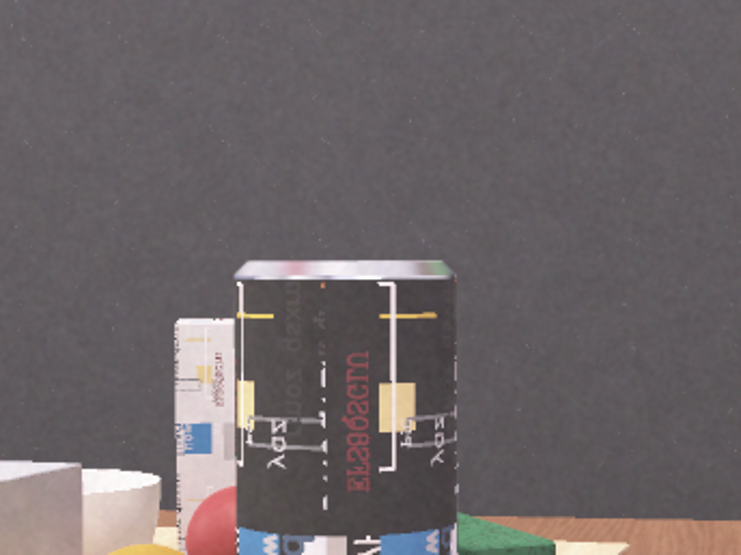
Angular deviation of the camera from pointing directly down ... 89 degrees
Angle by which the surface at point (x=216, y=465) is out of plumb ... 0 degrees
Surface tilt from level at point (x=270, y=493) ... 90 degrees
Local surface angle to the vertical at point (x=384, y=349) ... 0 degrees
